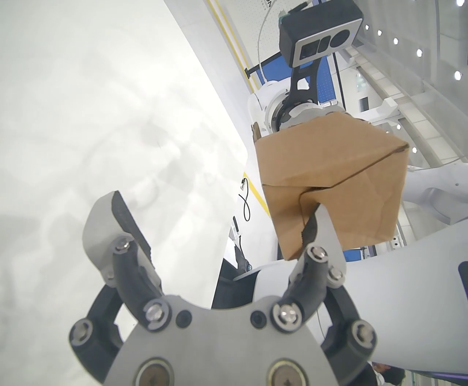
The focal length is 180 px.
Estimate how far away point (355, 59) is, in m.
4.323
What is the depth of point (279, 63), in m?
2.383
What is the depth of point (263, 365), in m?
0.048
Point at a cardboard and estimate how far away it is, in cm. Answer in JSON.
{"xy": [342, 162], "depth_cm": 9.4}
